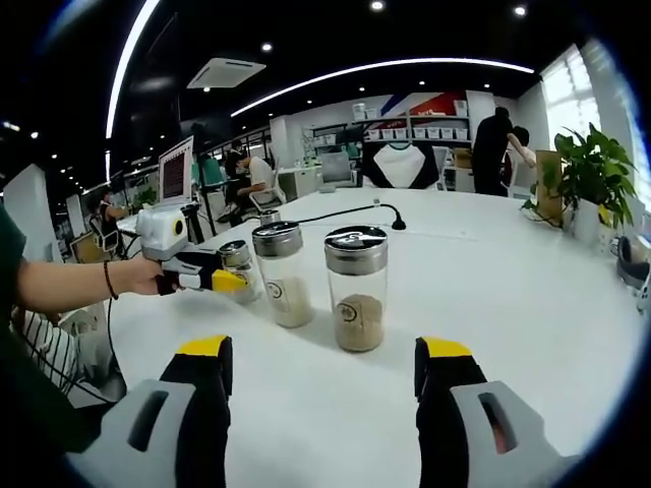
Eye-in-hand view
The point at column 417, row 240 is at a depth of 0.432m.
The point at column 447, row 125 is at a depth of 3.607m.
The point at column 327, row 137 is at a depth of 5.361m.
